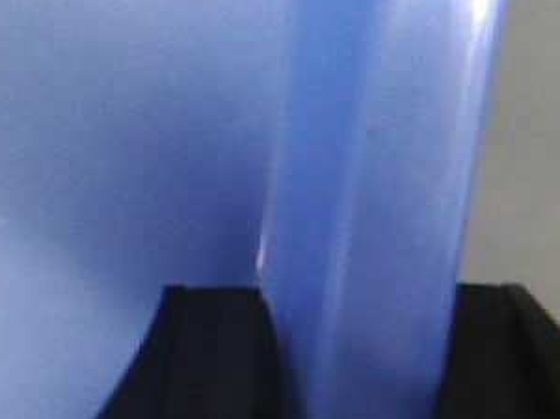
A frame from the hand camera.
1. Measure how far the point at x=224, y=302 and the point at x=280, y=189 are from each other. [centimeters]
3.7
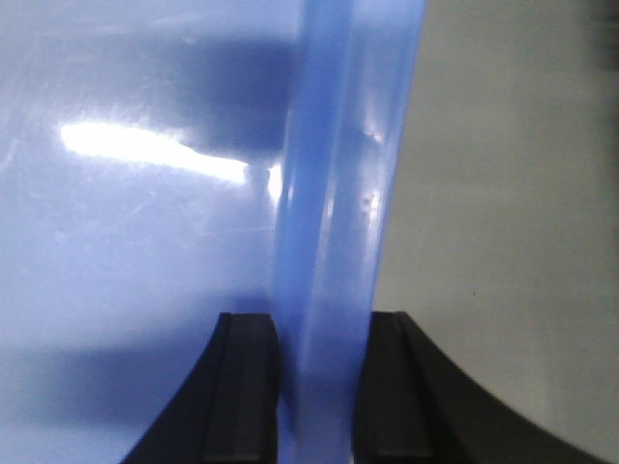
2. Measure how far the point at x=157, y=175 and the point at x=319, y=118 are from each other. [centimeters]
5.2
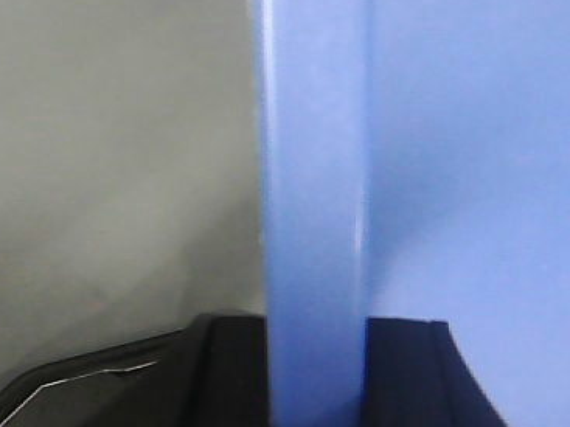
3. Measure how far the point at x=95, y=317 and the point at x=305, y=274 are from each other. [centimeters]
103.9
